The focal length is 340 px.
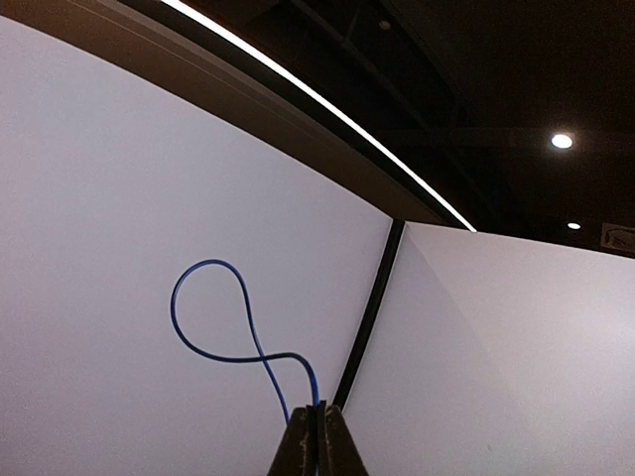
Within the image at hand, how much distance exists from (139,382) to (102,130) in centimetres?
50.2

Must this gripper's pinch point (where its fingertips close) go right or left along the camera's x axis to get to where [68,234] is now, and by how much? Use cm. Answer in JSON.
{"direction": "left", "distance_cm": 42.1}

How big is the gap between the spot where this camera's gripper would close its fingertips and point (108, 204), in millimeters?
578

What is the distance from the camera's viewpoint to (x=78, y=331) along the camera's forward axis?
1.706 ft

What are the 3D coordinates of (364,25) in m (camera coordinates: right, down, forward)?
(0.449, -1.737, 2.368)

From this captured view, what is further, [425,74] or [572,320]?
[425,74]

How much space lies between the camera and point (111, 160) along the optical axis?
52.1 cm

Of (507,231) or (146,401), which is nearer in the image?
(146,401)

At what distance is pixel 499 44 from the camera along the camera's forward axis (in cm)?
184.0

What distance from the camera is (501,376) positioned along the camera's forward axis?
2.350 feet

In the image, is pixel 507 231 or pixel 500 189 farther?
pixel 507 231

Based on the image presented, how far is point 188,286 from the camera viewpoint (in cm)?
66.1

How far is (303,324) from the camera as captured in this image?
0.889 meters

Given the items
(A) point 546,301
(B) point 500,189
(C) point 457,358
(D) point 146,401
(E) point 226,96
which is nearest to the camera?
(D) point 146,401

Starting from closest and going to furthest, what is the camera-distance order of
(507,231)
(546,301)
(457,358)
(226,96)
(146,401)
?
(146,401) < (546,301) < (457,358) < (226,96) < (507,231)

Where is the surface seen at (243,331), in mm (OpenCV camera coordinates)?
(-153, 216, 767)

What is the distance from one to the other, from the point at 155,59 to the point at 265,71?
3.162 feet

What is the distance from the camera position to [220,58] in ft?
8.557

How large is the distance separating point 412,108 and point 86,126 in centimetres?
260.9

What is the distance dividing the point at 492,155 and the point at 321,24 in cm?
214.0

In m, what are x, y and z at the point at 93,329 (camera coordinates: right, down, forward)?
(-0.407, 0.171, 0.539)

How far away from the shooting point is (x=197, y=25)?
7.146 feet

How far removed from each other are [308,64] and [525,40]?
69.34 inches

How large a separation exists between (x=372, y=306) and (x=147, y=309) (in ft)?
2.261

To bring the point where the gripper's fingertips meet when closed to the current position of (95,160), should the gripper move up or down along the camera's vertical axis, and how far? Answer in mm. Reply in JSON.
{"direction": "up", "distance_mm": 192}

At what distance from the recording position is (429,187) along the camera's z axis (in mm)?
3771

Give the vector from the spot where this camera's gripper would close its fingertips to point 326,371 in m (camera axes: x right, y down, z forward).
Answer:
(0.051, 0.349, 0.894)
